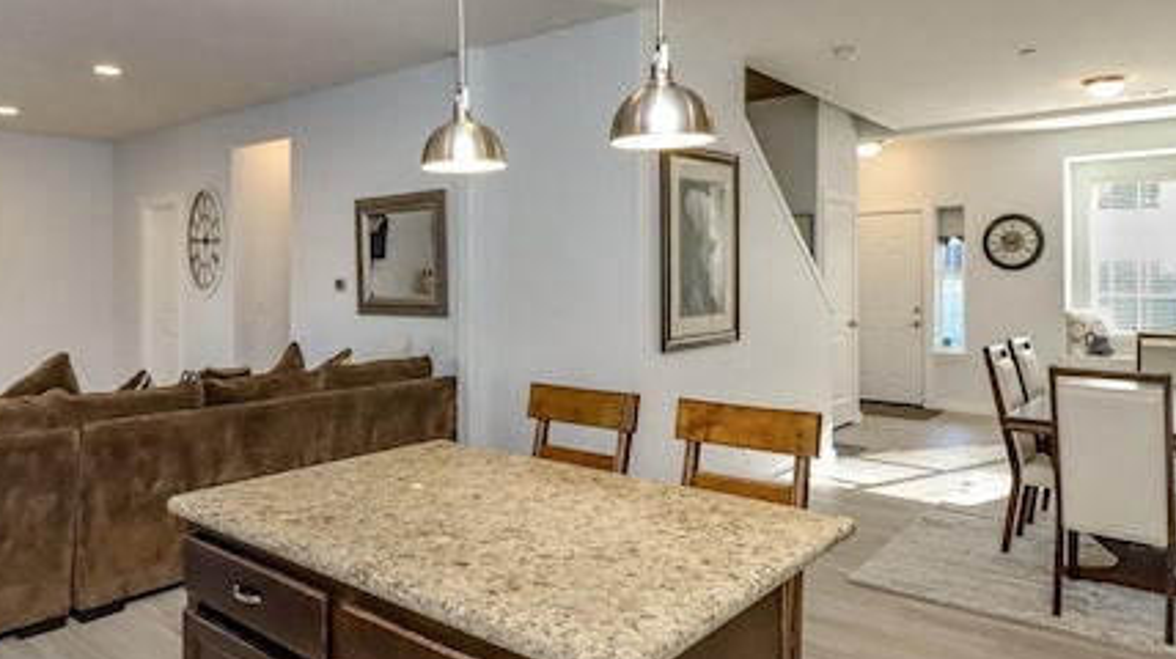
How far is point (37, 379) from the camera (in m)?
3.447
